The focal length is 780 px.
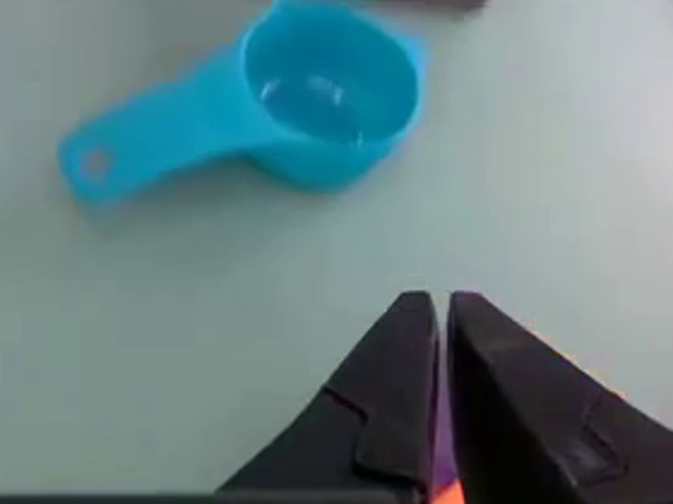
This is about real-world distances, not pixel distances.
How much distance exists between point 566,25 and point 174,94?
0.235 meters

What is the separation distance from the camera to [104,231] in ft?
0.910

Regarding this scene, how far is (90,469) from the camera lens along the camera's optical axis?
0.242 m

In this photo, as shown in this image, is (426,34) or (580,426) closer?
(580,426)

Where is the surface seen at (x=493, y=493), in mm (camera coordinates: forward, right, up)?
(82, 16, -25)

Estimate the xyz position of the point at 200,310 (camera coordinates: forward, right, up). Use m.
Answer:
(0.274, -0.046, -0.020)

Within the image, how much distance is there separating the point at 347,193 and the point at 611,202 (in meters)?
0.129

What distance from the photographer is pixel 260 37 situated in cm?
29.6

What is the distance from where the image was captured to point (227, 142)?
0.863 ft

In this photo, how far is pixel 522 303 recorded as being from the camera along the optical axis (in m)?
0.315

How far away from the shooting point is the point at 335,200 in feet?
1.023

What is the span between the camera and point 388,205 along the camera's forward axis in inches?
12.52

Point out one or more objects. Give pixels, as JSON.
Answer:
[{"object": "cyan cup", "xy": [267, 111]}]

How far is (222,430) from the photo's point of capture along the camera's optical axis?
0.846 ft

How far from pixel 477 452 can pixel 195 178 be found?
8.90 inches

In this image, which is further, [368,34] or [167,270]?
[368,34]

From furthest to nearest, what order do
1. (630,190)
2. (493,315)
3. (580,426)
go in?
(630,190) → (493,315) → (580,426)
